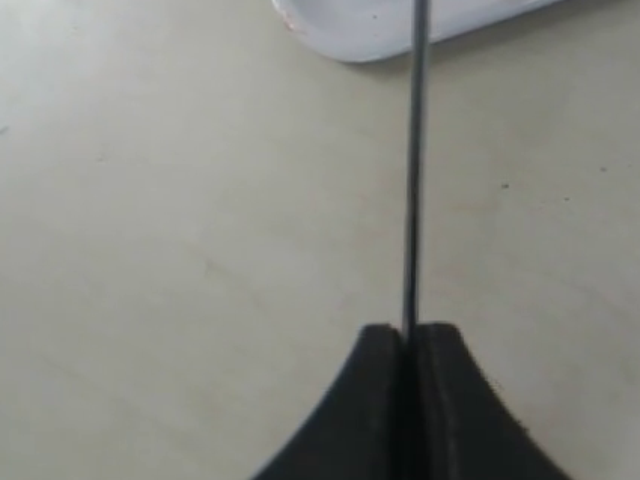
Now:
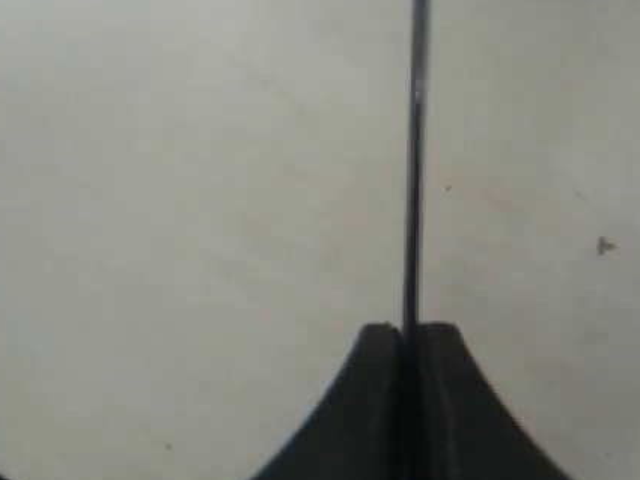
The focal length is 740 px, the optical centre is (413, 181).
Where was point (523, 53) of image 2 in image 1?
[446, 252]
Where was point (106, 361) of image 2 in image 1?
out of view
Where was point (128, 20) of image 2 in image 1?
[104, 214]
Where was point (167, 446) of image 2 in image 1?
out of view
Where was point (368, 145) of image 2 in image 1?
[313, 329]
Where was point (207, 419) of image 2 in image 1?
out of view
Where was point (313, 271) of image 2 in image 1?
[263, 444]
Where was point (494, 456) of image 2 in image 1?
on the gripper
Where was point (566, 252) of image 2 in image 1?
hidden
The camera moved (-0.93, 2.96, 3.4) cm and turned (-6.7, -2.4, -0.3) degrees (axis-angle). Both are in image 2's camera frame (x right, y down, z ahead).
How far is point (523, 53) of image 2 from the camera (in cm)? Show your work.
Match in image 1: (446, 252)
Lens distortion: small
With the camera's turn undone = (446, 252) rotated by (6.7, 2.4, 0.3) degrees = (477, 166)
Parallax in y = 166 − 53 = 113 px
Pixels from centre = 166 − 181 = -15 px
Depth = (focal length × move down − pixels from centre × move ahead) ÷ parallax = (740 × 2.96 − (-15) × 3.4) ÷ 113 = (2190.4 − (-51)) ÷ 113 = 2241.4 ÷ 113 = 19.8 cm
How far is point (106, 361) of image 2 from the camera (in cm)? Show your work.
Match in image 1: out of view, so can't triangulate
Depth by eye ≈ 23.1 cm
